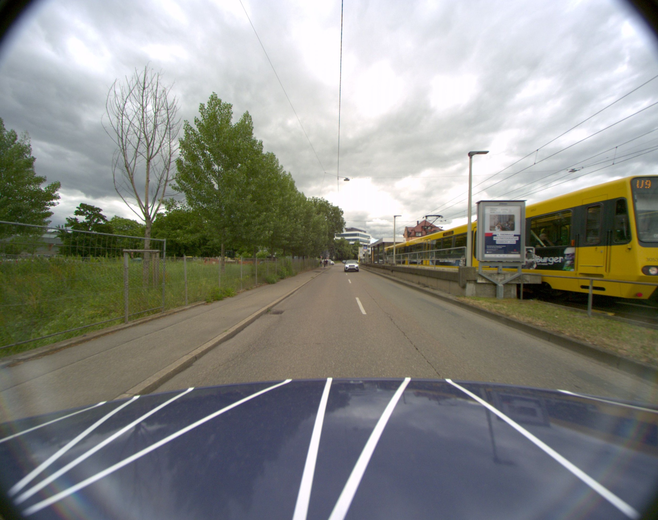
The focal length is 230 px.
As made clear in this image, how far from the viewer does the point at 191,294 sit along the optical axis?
7.81m

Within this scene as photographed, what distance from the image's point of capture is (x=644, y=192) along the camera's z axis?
5.76m

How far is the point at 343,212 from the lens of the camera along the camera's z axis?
63.8m

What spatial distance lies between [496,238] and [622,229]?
2540mm

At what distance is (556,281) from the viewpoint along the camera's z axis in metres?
6.37

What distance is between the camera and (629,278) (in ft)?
18.1

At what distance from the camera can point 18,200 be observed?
15.4m

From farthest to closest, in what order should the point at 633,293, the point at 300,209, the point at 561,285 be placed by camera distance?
the point at 300,209, the point at 561,285, the point at 633,293

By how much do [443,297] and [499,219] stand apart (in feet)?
10.5

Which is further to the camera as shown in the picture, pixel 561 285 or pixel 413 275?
pixel 413 275

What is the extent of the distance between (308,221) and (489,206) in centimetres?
2162

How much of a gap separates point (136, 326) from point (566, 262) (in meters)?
12.6

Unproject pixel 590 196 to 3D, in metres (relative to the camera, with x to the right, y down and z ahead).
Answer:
(7.15, -1.81, 6.35)

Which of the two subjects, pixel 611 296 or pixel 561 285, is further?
pixel 561 285

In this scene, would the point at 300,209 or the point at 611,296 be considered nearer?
the point at 611,296

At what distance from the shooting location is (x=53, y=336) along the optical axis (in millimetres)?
5772

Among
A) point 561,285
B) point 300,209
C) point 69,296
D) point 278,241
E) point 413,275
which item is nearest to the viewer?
point 561,285

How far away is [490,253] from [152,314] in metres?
9.97

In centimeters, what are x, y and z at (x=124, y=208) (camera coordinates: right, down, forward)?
(-704, -187, 792)

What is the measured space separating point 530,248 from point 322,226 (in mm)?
29060

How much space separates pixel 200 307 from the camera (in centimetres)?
770

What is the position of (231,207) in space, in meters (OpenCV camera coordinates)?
(-4.85, -2.72, 11.39)

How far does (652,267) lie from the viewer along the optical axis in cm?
543
